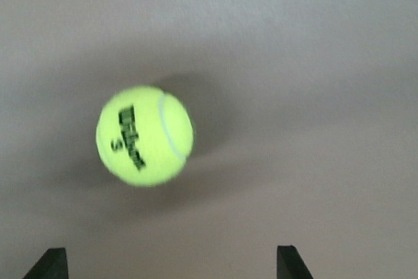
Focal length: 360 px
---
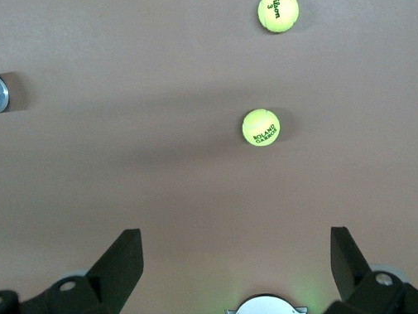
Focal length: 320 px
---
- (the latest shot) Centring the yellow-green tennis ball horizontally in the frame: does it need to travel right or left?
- Left
